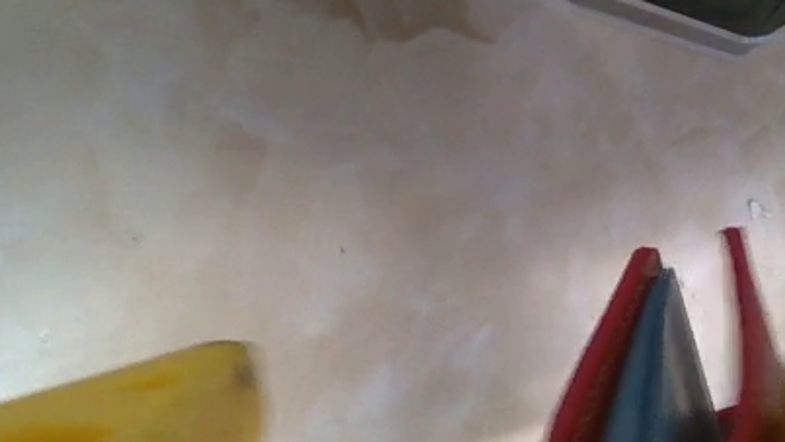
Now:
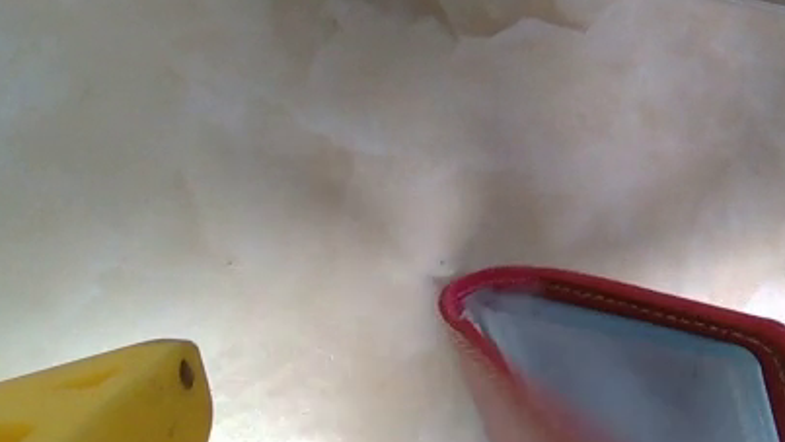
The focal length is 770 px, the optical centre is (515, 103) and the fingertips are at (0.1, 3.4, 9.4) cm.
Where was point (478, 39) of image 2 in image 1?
[391, 44]
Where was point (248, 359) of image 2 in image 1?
[148, 337]
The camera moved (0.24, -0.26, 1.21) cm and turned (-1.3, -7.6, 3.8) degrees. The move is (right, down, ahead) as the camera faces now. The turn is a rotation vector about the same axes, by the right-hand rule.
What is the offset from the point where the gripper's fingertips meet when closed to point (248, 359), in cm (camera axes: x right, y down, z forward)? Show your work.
Same point in image 1: (148, 337)
Lens distortion: small
Without the rotation = (148, 337) rotated by (1.3, 7.6, -3.8) degrees = (283, 326)
Shift in x = 283 - 248 = 35 px
Pixels from centre = 283 - 515 = -232 px
Depth = (focal length * move right - pixels from centre * move ahead) / shift = (770 * 0.24 - (-232) * 1.21) / 35 = (184.8 - (-280.72)) / 35 = 465.52 / 35 = 13.3 cm
Right of the camera = (x - centre x) * depth / focal length = (248 - 515) * 13.3 / 770 = -4.6 cm
Down from the camera = (y - centre y) * depth / focal length = (359 - 103) * 13.3 / 770 = 4.4 cm
From the fingertips = (right, down, depth) - fingertips = (-4.6, 4.4, 13.3) - (0.1, 3.4, 9.4) = (-4.7, 1.0, 3.9) cm
Between the fingers? no
